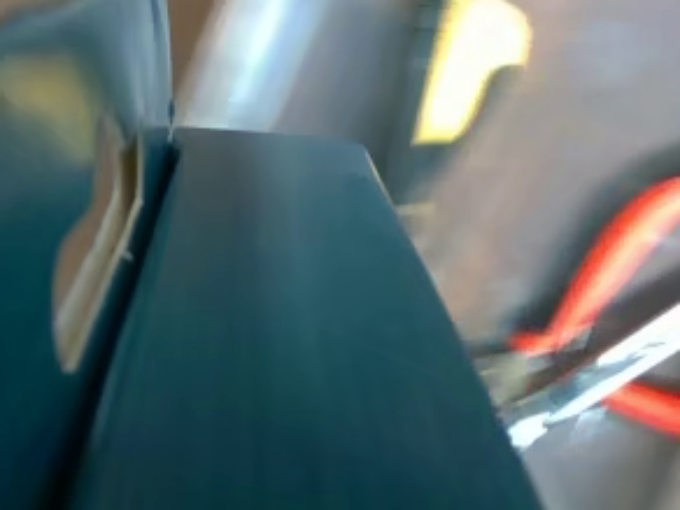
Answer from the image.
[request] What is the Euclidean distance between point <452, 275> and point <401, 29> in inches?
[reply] Approximately 3.3 in.
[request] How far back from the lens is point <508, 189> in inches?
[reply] Approximately 9.6 in.
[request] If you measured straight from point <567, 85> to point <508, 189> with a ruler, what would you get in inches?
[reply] Approximately 1.4 in.
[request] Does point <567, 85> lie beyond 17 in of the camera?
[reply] Nope.
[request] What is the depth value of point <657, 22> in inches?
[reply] Approximately 9.1 in.
